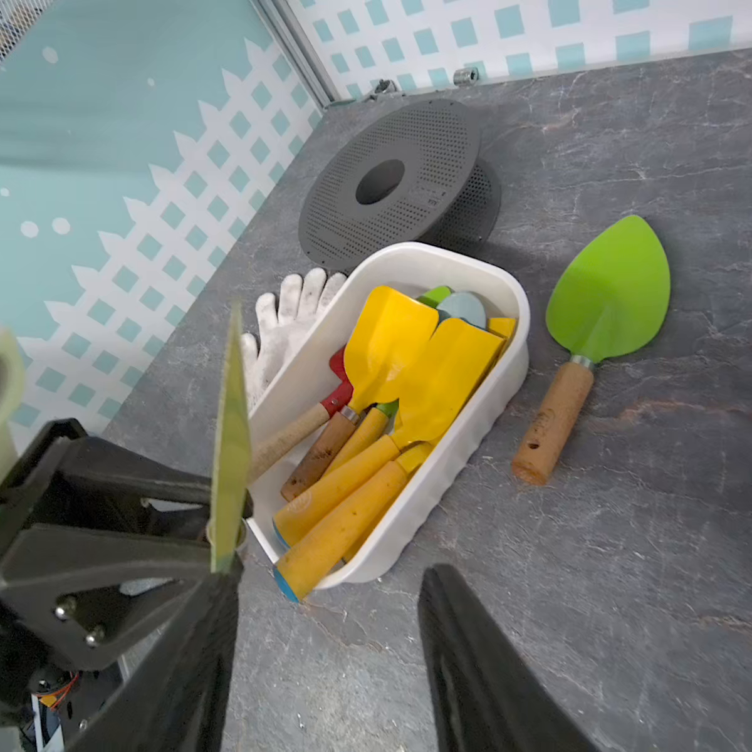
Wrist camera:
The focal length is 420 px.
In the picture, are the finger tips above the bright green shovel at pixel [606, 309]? no
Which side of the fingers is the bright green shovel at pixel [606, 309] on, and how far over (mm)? right by 197
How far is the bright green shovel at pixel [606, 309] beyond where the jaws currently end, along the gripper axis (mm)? 224
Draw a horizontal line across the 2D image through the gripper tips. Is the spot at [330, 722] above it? no
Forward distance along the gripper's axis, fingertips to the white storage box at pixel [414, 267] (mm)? 295
